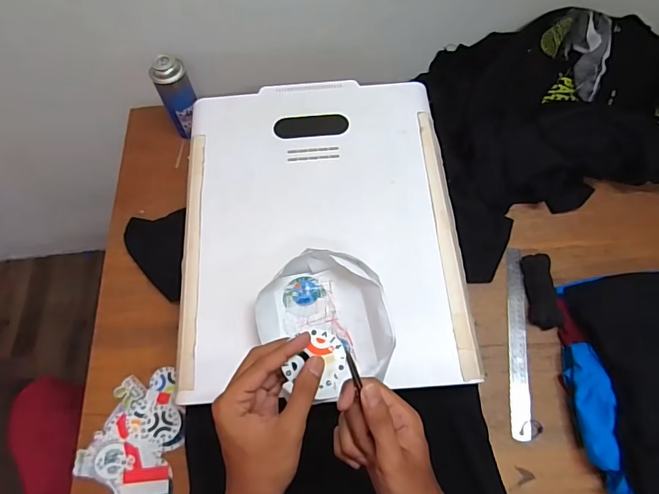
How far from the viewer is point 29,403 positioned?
35.16 inches

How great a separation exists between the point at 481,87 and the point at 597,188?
0.976 feet

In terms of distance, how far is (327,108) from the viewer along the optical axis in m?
0.737

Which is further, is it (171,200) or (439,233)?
(171,200)

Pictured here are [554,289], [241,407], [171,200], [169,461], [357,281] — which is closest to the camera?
[241,407]

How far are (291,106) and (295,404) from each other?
52.8 centimetres

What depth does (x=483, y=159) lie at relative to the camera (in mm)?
799

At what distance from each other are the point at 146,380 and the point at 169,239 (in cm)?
25.8

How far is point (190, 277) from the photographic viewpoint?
0.626 m

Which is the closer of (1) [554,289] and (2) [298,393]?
(2) [298,393]

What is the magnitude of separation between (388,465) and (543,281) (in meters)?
0.524

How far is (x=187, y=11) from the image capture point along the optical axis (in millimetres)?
803

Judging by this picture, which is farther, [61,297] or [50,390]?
[61,297]

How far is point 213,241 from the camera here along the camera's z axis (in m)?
0.644

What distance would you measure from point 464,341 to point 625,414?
0.271 metres

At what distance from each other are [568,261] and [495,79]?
0.368m

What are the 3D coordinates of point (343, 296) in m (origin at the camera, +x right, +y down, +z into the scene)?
(0.019, 0.068, 0.596)

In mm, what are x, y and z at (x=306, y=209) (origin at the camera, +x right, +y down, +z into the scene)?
(-36, -57, 669)

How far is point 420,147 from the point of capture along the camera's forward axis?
694 millimetres

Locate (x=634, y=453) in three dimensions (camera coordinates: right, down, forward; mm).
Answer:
(415, 282, 600)

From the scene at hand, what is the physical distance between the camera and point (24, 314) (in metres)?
1.574

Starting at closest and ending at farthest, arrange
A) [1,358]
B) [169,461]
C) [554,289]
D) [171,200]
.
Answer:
[169,461], [554,289], [171,200], [1,358]

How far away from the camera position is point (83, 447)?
0.675 metres
